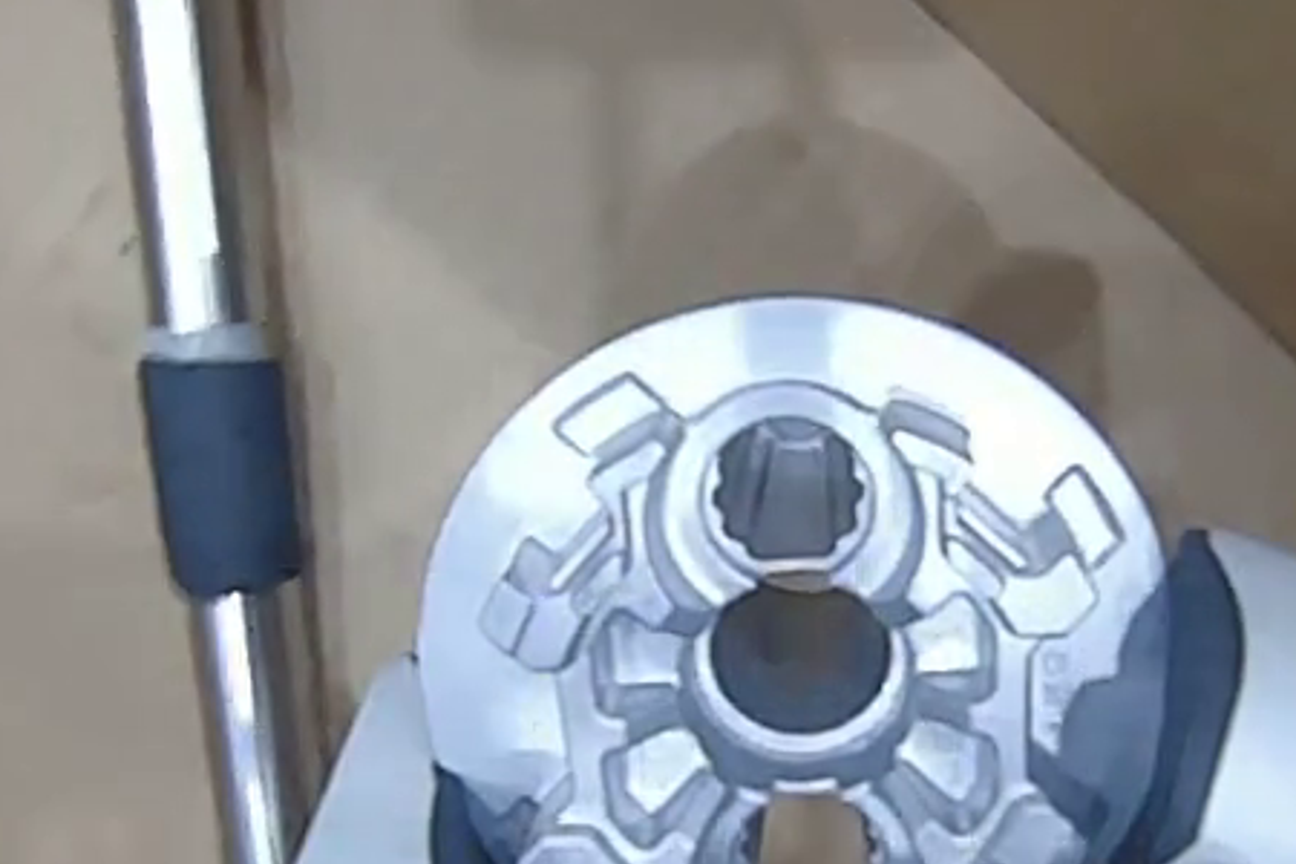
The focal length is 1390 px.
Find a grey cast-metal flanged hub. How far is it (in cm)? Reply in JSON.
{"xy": [793, 571], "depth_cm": 10.6}
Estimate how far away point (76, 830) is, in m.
0.215
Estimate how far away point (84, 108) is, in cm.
18.9
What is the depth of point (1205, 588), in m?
0.106
